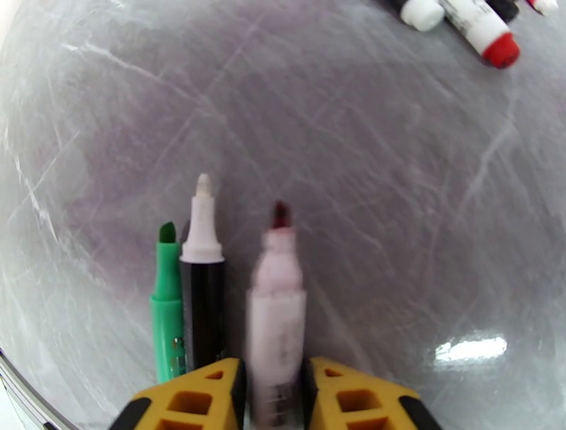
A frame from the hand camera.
Would the gripper be described as being to the right of the uncapped green pen located at <166, 304>?
=> yep
which way to slide the black pen located at <204, 283> so it lines up with the gripper, left or right in the photo?
=> right
Pretend the robot grabs the white pen located at <276, 311> and brings it to the uncapped green pen located at <166, 304>. Does the gripper carry it left or right in the frame?
=> left
